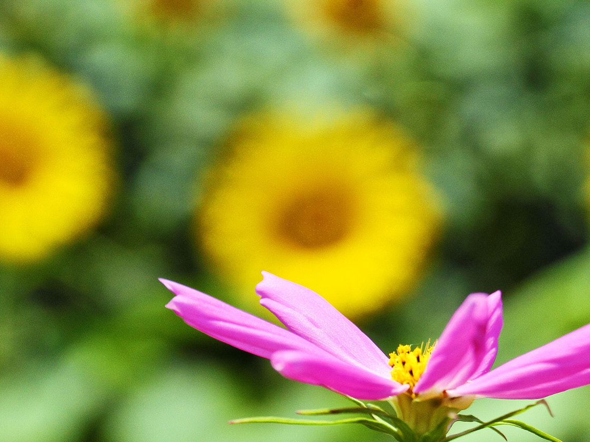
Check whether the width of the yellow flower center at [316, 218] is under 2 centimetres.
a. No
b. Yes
a
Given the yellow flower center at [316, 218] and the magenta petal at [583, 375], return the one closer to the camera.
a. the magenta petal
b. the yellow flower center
a
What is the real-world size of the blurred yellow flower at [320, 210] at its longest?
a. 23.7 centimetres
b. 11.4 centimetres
b
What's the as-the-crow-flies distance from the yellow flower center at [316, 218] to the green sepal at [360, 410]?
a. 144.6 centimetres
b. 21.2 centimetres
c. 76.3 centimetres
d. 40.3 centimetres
d
